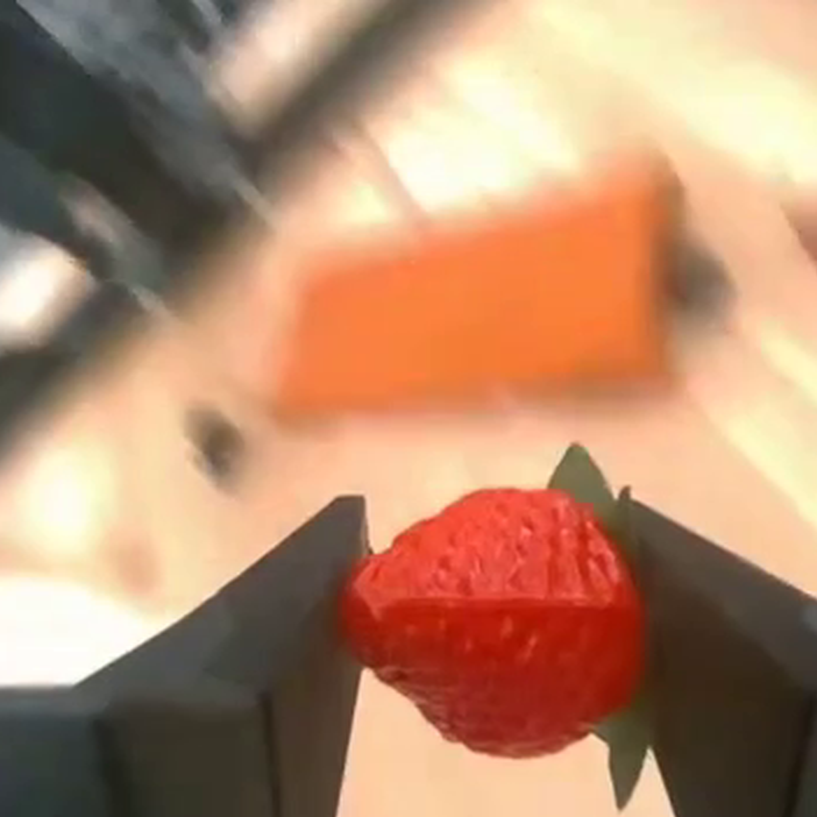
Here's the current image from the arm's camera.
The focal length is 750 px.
Prompt: Give me the width of the red berry at (496, 606), please.
Response: Approx. 3 cm.

